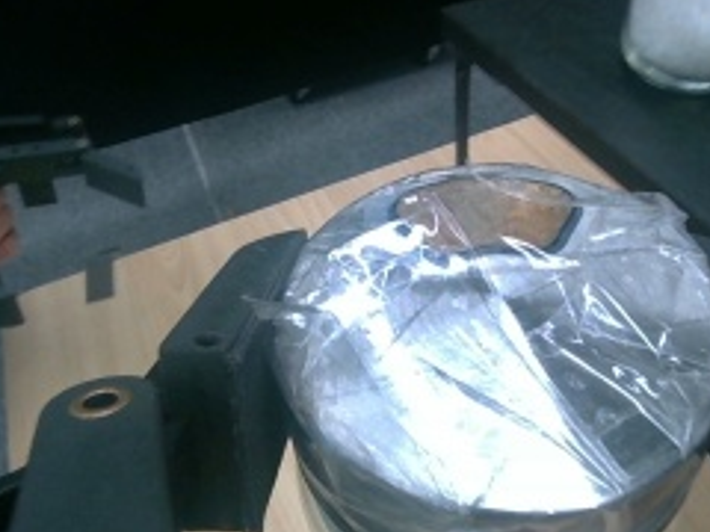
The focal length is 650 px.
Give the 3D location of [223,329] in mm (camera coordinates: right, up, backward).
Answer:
(-15, -7, -79)

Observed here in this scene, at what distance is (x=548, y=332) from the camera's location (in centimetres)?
7.7

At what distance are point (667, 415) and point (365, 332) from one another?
0.037 meters

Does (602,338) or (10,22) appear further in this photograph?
(10,22)

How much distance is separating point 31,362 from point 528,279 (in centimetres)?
54.2

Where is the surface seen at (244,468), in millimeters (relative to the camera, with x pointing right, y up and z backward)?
(-13, -24, -79)

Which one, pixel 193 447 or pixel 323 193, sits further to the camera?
pixel 323 193

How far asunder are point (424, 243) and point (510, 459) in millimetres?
32

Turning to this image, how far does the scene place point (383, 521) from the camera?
2.91 inches

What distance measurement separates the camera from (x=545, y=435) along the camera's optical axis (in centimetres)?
7.0

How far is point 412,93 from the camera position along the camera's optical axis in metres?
1.773

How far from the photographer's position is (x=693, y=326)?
0.252 feet

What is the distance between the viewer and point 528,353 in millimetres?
76

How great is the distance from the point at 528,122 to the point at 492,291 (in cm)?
65.7

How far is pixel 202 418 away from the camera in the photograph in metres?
0.077

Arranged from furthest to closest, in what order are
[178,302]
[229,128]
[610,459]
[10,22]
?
[229,128] → [10,22] → [178,302] → [610,459]

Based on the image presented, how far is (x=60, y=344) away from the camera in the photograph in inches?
21.72

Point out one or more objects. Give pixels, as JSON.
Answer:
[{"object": "foil-and-film lid", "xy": [498, 323]}]
